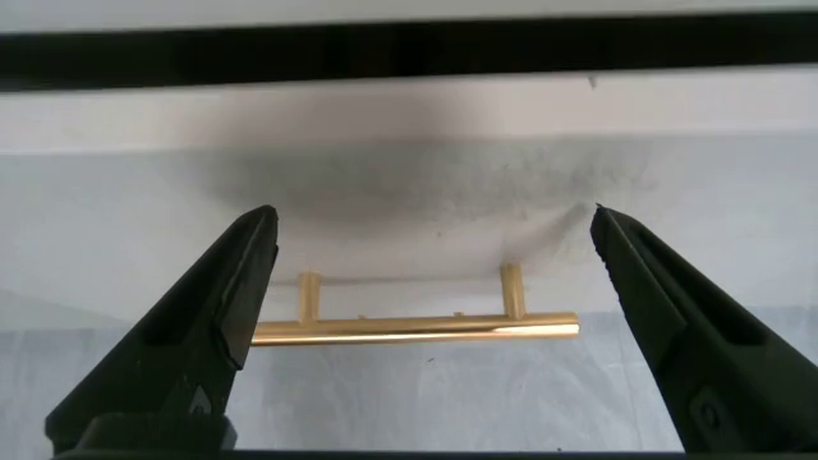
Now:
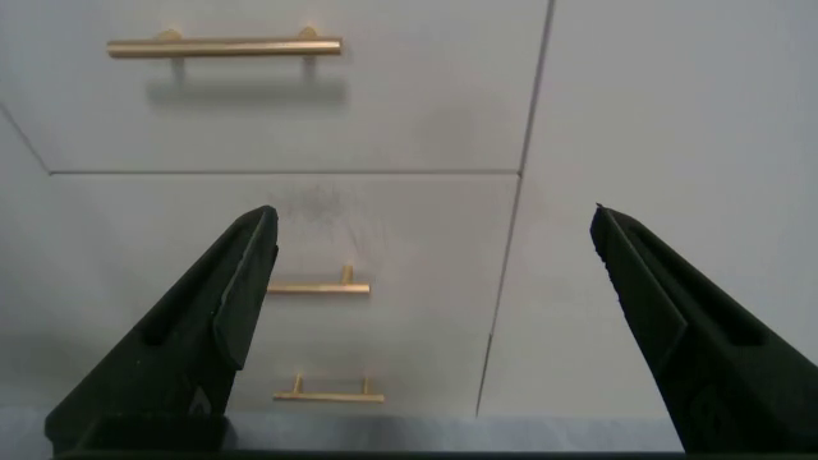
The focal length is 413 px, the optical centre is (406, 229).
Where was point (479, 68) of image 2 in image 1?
out of view
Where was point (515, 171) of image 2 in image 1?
out of view
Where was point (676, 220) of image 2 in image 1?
out of view
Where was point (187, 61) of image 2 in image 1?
out of view
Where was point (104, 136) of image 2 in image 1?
out of view
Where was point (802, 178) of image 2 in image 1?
out of view
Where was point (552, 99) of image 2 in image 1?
out of view
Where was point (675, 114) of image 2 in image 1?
out of view
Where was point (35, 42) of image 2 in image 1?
out of view
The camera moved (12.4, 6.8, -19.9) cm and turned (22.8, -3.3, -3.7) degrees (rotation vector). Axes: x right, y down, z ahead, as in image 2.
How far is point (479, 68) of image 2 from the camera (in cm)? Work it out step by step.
Match in image 1: out of view, so can't triangulate
Depth ≈ 27.0 cm
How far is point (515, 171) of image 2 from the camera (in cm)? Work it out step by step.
Match in image 1: out of view, so can't triangulate
Depth ≈ 32.6 cm
